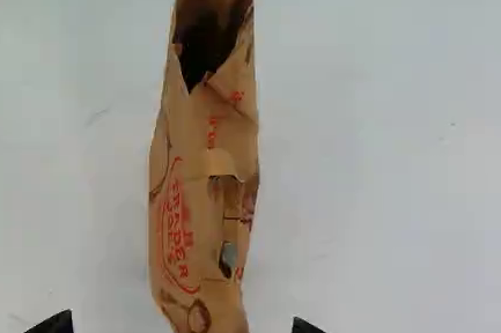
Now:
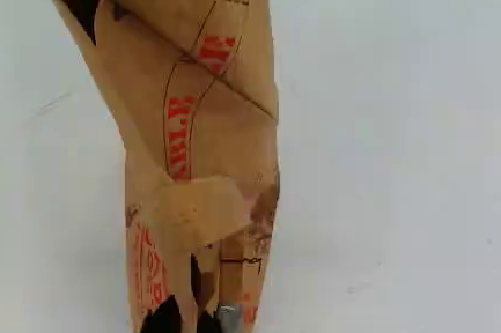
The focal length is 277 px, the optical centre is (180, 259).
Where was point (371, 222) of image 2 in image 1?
[328, 206]
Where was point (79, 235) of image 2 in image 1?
[113, 211]
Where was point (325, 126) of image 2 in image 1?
[293, 136]
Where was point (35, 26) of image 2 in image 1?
[89, 60]
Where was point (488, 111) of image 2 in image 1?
[415, 126]
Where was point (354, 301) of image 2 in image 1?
[316, 266]
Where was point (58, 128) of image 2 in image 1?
[102, 133]
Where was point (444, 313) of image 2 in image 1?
[386, 278]
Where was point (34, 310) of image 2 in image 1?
[76, 268]
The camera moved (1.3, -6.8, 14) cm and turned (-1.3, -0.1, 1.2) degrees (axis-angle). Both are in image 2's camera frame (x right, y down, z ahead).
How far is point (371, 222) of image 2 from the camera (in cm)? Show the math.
In image 1: (328, 206)
Lens distortion: small
Without the rotation = (328, 206) rotated by (1.3, 0.1, -1.2) degrees = (328, 196)
Disparity in x = 328 − 371 = -43 px
Pixels from centre = 328 − 180 = 148 px
Depth = (focal length × move right − pixels from centre × move ahead) / disparity = (277 × 1.3 − 148 × 14) / (-43) = (360.1 − 2072) / (-43) = -1711.9 / (-43) = 39.8 cm
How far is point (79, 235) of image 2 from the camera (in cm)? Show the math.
In image 1: (113, 211)
Lens distortion: small
Without the rotation = (113, 211) rotated by (1.3, 0.1, -1.2) degrees = (112, 206)
Disparity in x = 112 − 79 = 33 px
Pixels from centre = 112 − 180 = -68 px
Depth = (focal length × move right − pixels from centre × move ahead) / disparity = (277 × 1.3 − (-68) × 14) / 33 = (360.1 − (-952)) / 33 = 1312.1 / 33 = 39.8 cm
